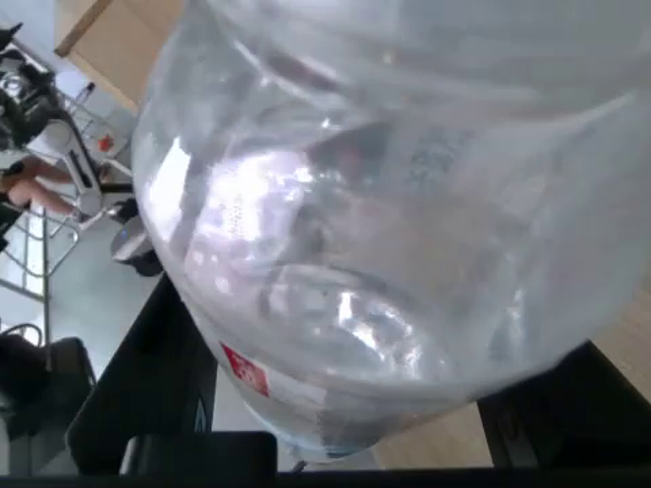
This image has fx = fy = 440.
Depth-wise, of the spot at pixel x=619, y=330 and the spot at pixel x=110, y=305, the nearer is the spot at pixel x=619, y=330.
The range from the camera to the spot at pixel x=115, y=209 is 212.3 cm.
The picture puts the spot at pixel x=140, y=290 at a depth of 206.4 cm.
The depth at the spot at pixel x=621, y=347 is 31.0 cm.
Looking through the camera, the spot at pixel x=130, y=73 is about 76.9 cm away.
